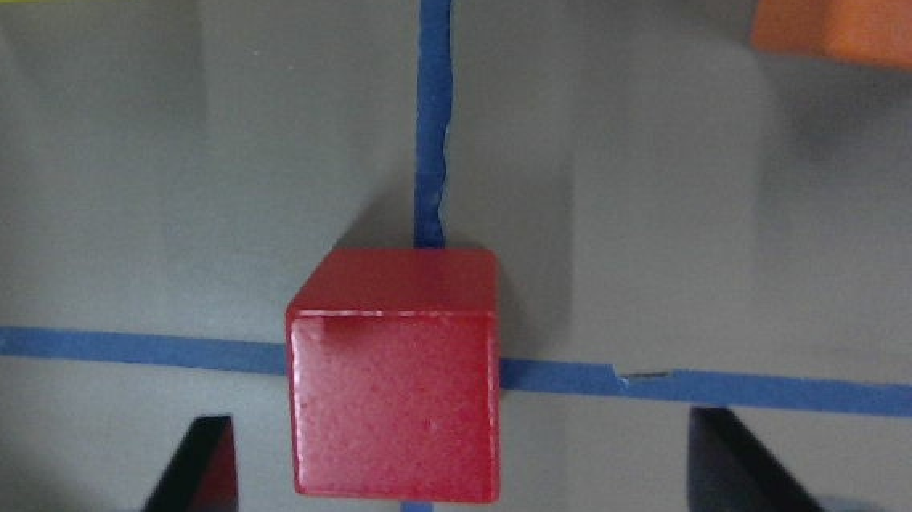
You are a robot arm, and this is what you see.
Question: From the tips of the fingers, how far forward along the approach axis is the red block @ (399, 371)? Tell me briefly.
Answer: Roughly 0.014m ahead of the tips.

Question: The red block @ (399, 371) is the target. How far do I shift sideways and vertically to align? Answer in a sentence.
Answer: Move 0.013m to the left and 0.008m up to align with the red block @ (399, 371).

